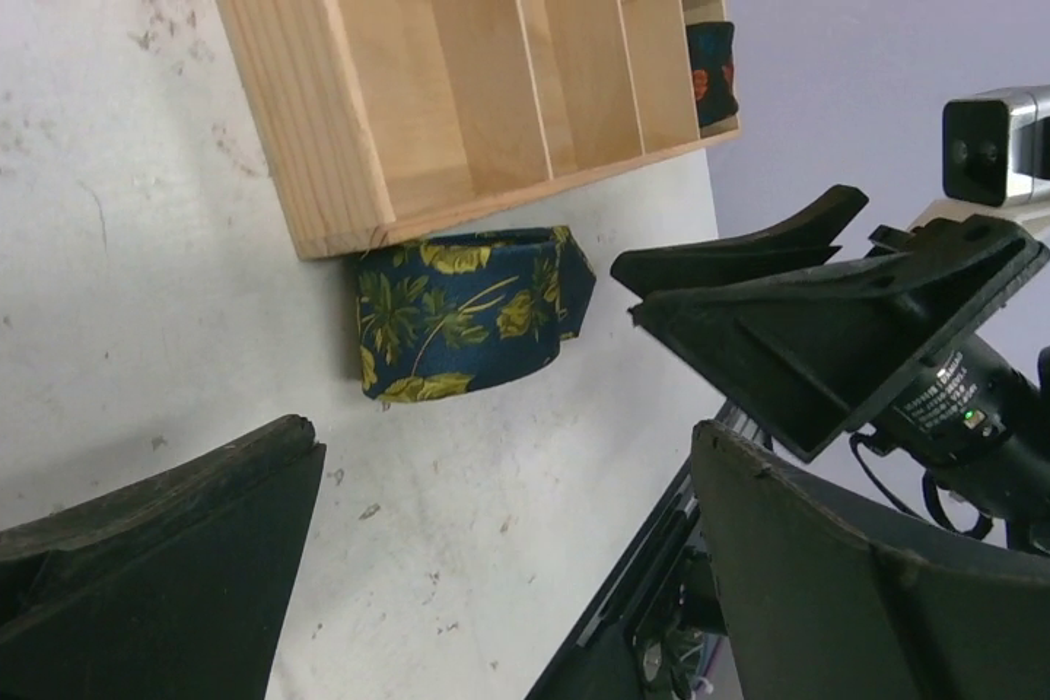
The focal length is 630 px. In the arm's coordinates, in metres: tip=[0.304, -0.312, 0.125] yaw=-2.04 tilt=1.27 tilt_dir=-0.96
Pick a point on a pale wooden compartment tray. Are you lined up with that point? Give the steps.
Pale wooden compartment tray: at (446, 108)
Spot straight below the gripper: (229, 427)
Offset right in the image ≈ 0.094 m
Offset up in the image ≈ 0.152 m
Image right, in the arm's axes = (cos(yaw), sin(yaw)) = (cos(-2.04), sin(-2.04)) = (-0.452, -0.892)
Image up, in the arm's axes = (-sin(yaw), cos(yaw)) = (0.892, -0.452)
Move = offset right × image right + offset up × image up = 0.094 × (-0.452, -0.892) + 0.152 × (0.892, -0.452) = (0.093, -0.153) m
Target = tip + move = (0.304, -0.312) + (0.093, -0.153) = (0.397, -0.465) m
Distance to move = √(0.093² + (-0.153)²) = 0.179 m
Lined up (within 0.02 m)? 0.179 ≥ 0.02, so no
